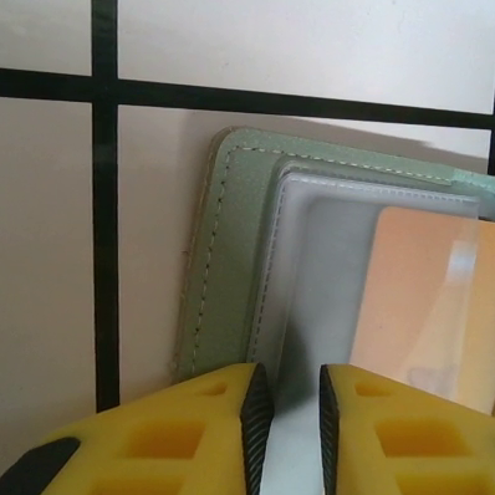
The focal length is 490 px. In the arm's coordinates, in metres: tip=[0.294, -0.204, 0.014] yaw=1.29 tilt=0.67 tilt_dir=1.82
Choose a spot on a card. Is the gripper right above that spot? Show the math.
Card: at (442, 302)
Where the gripper would land: (282, 379)
Offset right in the picture ≈ 0.040 m
Offset up in the picture ≈ 0.008 m
Picture right, in the arm's axes = (cos(yaw), sin(yaw)) = (cos(1.29), sin(1.29)) = (0.277, 0.961)
Picture up, in the arm's axes = (-sin(yaw), cos(yaw)) = (-0.961, 0.277)
Move = offset right × picture right + offset up × picture up = 0.040 × (0.277, 0.961) + 0.008 × (-0.961, 0.277) = (0.003, 0.041) m
Goal = tip + move = (0.294, -0.204) + (0.003, 0.041) = (0.297, -0.163) m
Distance to move = √(0.003² + 0.041²) = 0.041 m
Lined up (within 0.02 m)? 0.041 ≥ 0.02, so no
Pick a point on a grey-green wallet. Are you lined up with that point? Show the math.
Grey-green wallet: at (219, 254)
Where the gripper would land: (282, 379)
Offset right in the picture ≈ -0.012 m
Offset up in the picture ≈ 0.026 m
Picture right, in the arm's axes = (cos(yaw), sin(yaw)) = (cos(1.29), sin(1.29)) = (0.277, 0.961)
Picture up, in the arm's axes = (-sin(yaw), cos(yaw)) = (-0.961, 0.277)
Move = offset right × picture right + offset up × picture up = -0.012 × (0.277, 0.961) + 0.026 × (-0.961, 0.277) = (-0.028, -0.004) m
Goal = tip + move = (0.294, -0.204) + (-0.028, -0.004) = (0.266, -0.208) m
Distance to move = √((-0.028)² + (-0.004)²) = 0.028 m
Lined up (within 0.02 m)? 0.028 ≥ 0.02, so no
